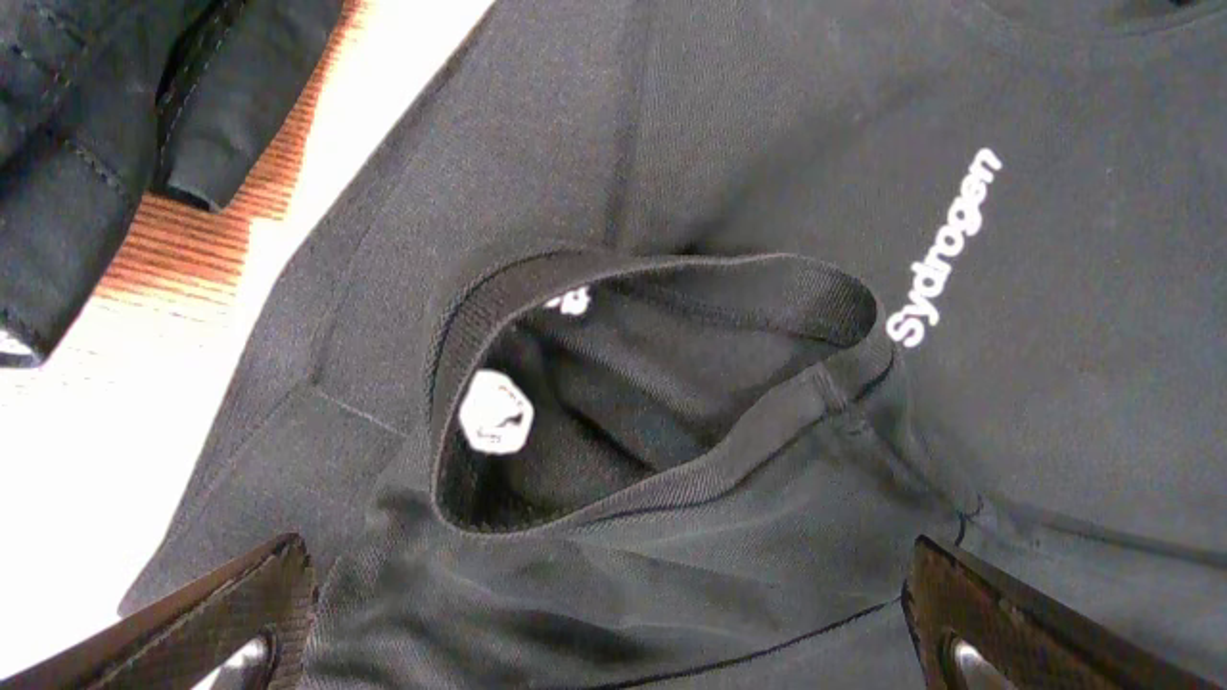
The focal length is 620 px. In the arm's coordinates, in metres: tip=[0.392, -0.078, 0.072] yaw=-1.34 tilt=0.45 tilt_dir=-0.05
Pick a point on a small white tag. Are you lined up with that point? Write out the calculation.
Small white tag: pixel (495, 409)
Going straight down, the gripper lands at: (581, 485)
Gap right in the image ~ -0.019 m
Gap up in the image ~ 0.018 m
Image right, in the arm's axes = (cos(yaw), sin(yaw)) = (cos(-1.34), sin(-1.34)) = (0.229, -0.973)
Image up, in the arm's axes = (-sin(yaw), cos(yaw)) = (0.973, 0.229)
Move = gap right * image right + gap up * image up = -0.019 * (0.229, -0.973) + 0.018 * (0.973, 0.229) = (0.013, 0.023) m
Target = tip + move = (0.392, -0.078) + (0.013, 0.023) = (0.405, -0.055) m
Distance to move = sqrt(0.013**2 + 0.023**2) = 0.026 m
Lined up (within 0.02 m)? 0.026 >= 0.02, so no
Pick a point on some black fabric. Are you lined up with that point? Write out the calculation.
Black fabric: pixel (142, 106)
Going straight down, the gripper lands at: (581, 485)
Gap right in the image ~ -0.093 m
Gap up in the image ~ 0.080 m
Image right, in the arm's axes = (cos(yaw), sin(yaw)) = (cos(-1.34), sin(-1.34)) = (0.229, -0.973)
Image up, in the arm's axes = (-sin(yaw), cos(yaw)) = (0.973, 0.229)
Move = gap right * image right + gap up * image up = -0.093 * (0.229, -0.973) + 0.080 * (0.973, 0.229) = (0.057, 0.109) m
Target = tip + move = (0.392, -0.078) + (0.057, 0.109) = (0.449, 0.031) m
Distance to move = sqrt(0.057**2 + 0.109**2) = 0.123 m
Lined up (within 0.02 m)? 0.123 >= 0.02, so no
